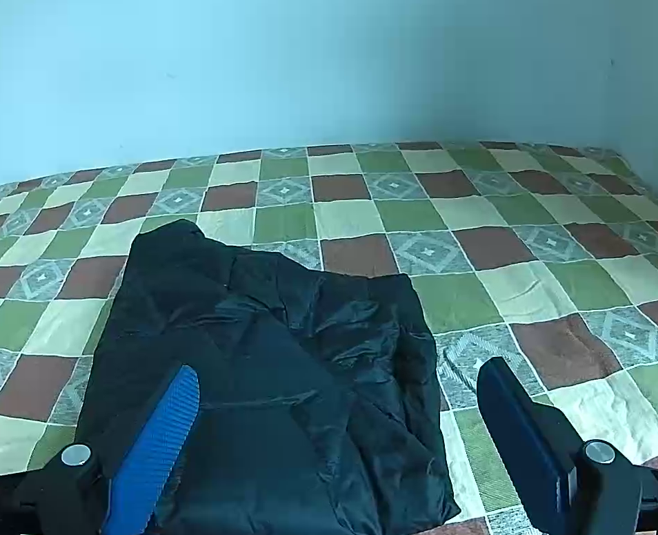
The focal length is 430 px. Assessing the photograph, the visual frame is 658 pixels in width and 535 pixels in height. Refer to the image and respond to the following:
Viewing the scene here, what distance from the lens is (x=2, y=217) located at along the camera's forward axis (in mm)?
752

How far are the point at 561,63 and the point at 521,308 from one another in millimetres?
751

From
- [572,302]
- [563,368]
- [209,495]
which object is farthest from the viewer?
[572,302]

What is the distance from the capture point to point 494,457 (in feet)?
1.00

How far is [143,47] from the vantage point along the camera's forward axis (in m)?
0.80

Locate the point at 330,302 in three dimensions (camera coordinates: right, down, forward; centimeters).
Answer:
(0.2, 3.0, 37.5)

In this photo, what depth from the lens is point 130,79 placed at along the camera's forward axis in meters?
0.84

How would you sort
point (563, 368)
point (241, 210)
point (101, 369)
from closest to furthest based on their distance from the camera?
point (101, 369) < point (563, 368) < point (241, 210)

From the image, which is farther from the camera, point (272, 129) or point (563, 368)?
point (272, 129)

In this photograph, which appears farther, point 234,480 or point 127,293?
point 127,293

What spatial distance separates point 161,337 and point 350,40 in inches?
30.10

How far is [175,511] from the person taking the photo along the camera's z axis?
0.659ft

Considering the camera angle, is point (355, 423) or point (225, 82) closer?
point (355, 423)

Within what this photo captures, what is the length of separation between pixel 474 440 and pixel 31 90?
117.4 centimetres

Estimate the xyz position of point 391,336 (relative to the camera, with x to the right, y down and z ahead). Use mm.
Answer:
(51, 57, 343)

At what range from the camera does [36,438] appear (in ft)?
1.05

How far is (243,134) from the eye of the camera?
917 mm

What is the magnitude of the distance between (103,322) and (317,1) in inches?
29.39

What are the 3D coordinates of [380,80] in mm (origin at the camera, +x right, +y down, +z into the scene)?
(112, -412, 870)

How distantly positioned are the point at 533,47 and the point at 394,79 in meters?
0.36

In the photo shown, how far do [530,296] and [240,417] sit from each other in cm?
38.3

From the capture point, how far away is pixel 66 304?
0.51 meters

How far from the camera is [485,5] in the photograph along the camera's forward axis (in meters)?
0.78
